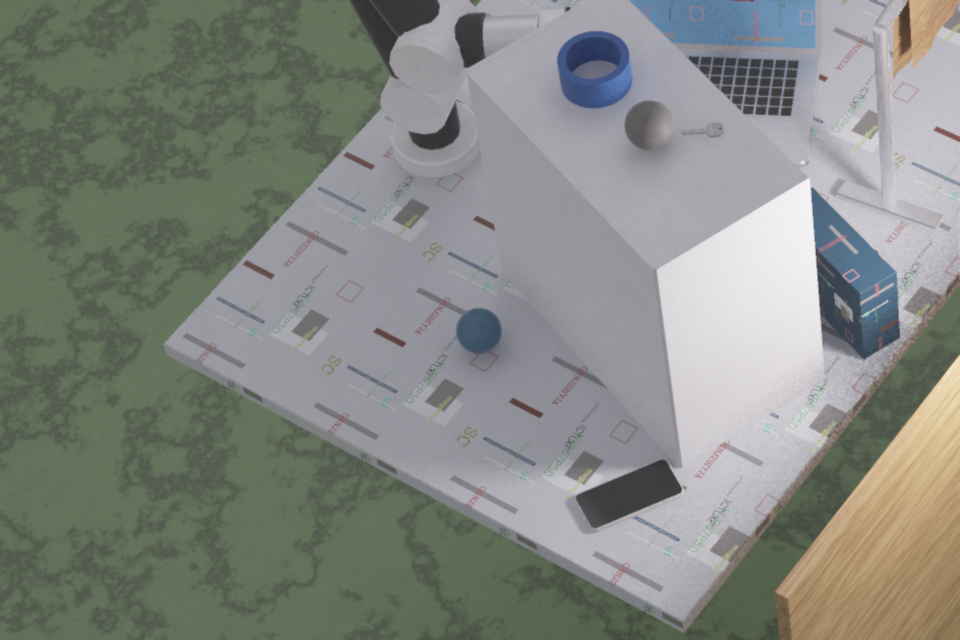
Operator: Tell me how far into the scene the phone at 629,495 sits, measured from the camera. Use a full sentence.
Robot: The distance between the lens and the phone at 629,495 is 5.10 metres.
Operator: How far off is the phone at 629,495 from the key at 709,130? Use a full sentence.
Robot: The real-world distance between the key at 709,130 and the phone at 629,495 is approximately 0.54 metres.
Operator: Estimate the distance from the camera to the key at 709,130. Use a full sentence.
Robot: The key at 709,130 lies at roughly 4.92 metres from the camera.
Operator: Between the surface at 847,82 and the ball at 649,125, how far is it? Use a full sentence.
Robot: The real-world distance between the ball at 649,125 and the surface at 847,82 is approximately 0.75 metres.
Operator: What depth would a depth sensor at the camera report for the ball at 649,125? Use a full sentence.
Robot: In this image, the depth of the ball at 649,125 is roughly 4.87 metres.
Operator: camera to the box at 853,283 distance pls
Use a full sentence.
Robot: Measured from the camera, the box at 853,283 is 5.11 metres away.
